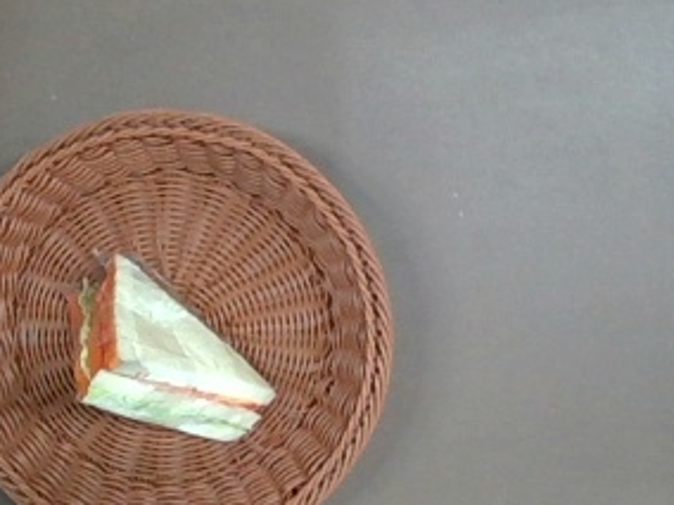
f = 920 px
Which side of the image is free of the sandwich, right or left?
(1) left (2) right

(2)

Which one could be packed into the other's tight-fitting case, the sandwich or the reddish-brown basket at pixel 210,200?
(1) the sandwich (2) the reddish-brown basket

(1)

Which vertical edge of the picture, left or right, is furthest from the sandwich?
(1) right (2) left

(1)

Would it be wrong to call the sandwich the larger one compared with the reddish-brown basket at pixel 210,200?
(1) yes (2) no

(1)

